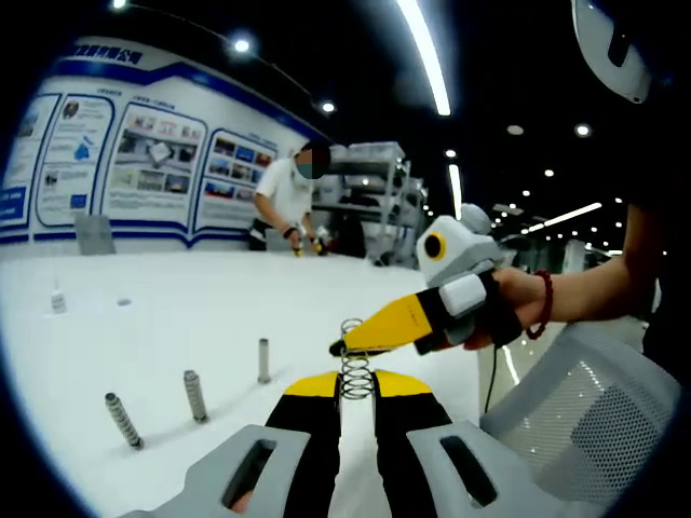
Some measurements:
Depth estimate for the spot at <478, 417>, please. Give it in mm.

approx. 204 mm

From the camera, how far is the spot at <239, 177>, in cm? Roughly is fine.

approx. 220 cm

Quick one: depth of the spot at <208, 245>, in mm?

approx. 2083 mm

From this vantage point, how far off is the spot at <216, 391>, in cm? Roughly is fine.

approx. 19 cm

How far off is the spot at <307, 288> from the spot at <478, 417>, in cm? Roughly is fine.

approx. 59 cm

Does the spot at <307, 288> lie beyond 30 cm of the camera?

yep

